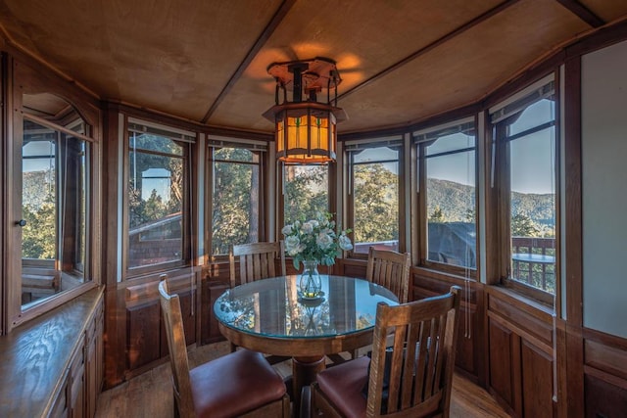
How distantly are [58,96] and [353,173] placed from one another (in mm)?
2738

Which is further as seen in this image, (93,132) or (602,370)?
(93,132)

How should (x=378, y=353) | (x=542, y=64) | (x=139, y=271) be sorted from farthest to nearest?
(x=139, y=271), (x=542, y=64), (x=378, y=353)

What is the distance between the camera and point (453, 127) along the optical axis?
113 inches

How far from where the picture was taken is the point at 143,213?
112 inches

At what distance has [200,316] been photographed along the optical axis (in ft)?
10.5

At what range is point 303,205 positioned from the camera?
146 inches

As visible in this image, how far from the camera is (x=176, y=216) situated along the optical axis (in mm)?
3129

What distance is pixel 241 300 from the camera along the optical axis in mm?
2141

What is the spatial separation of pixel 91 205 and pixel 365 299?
88.0 inches

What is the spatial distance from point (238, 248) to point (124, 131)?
4.66 ft

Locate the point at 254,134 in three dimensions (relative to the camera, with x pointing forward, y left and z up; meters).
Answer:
(3.56, 0.70, 0.88)

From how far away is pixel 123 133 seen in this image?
263 cm

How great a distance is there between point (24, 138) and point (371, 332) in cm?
216

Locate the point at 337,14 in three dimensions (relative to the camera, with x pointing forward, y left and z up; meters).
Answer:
(1.40, -0.11, 0.90)

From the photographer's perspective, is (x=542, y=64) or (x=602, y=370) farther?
(x=542, y=64)

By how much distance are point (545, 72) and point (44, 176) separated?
308cm

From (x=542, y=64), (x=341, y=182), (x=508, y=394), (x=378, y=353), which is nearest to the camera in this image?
(x=378, y=353)

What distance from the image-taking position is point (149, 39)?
1604 millimetres

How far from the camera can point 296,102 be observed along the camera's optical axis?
6.15 ft

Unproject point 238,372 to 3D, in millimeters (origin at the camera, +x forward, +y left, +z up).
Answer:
(1733, 430, -940)

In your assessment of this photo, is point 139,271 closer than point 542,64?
No

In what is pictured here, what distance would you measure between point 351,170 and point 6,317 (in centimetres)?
309
